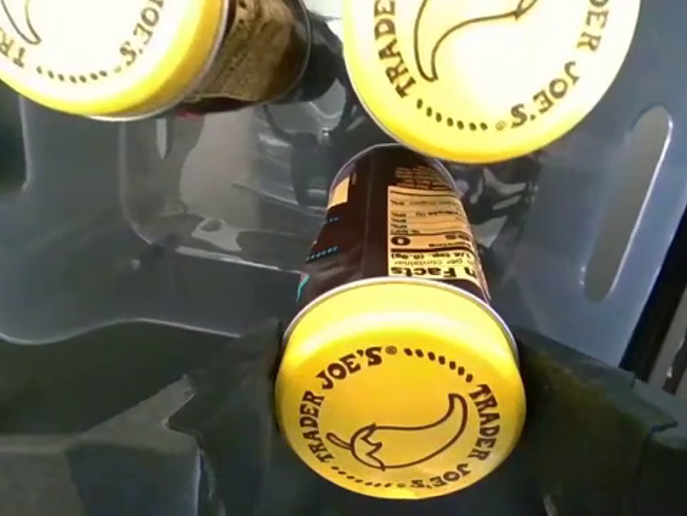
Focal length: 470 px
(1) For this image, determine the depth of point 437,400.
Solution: Approximately 0.084 metres
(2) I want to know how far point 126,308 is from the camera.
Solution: Approximately 0.239 metres
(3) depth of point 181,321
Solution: Approximately 0.239 metres
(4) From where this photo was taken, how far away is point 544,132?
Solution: Approximately 0.079 metres
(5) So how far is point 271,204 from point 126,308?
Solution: Approximately 0.097 metres
